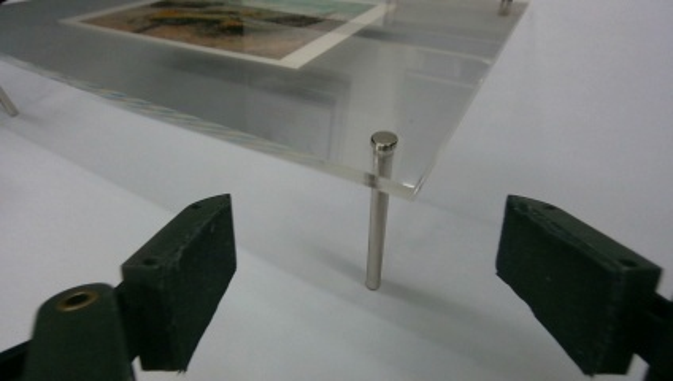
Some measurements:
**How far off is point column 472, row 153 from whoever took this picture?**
Approx. 7.0in

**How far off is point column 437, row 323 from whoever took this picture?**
Approx. 5.1in

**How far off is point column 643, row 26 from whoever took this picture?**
Approx. 8.7in

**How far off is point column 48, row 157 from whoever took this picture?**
Approx. 8.7in

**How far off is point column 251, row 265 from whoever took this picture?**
Approx. 6.1in

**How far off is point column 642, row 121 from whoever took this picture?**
Approx. 6.9in

